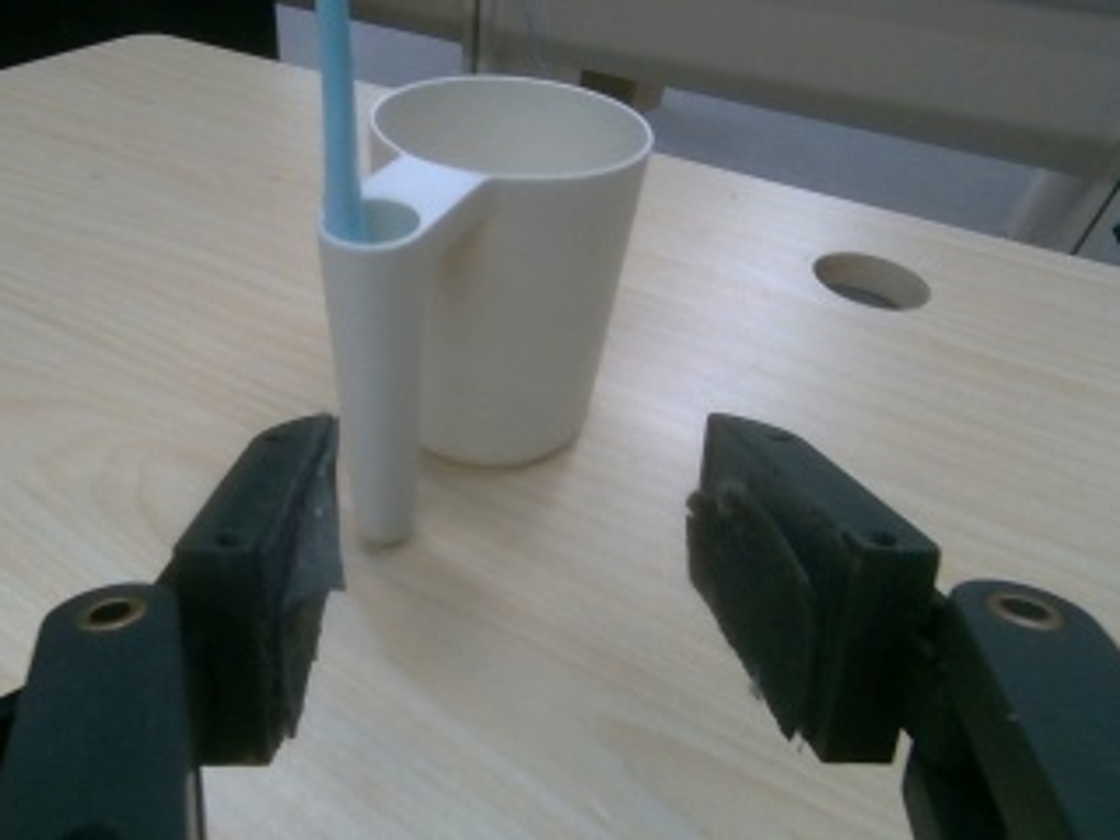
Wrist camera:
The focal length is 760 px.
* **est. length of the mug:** 0.14 meters
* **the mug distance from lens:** 0.19 meters
